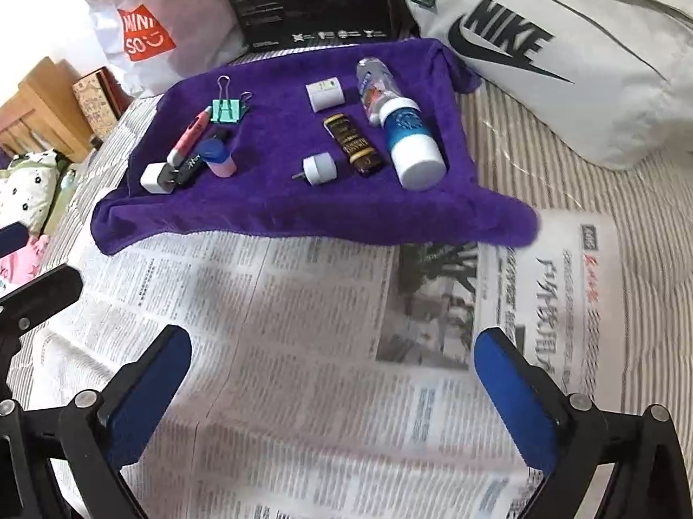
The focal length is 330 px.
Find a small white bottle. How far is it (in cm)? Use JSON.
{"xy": [418, 161], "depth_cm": 22.4}
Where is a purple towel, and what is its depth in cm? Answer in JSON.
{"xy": [261, 203], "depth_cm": 23.8}
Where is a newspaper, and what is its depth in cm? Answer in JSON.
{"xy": [331, 430], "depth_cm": 18.2}
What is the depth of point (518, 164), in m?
0.25
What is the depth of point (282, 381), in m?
0.21
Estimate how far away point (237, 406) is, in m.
0.20
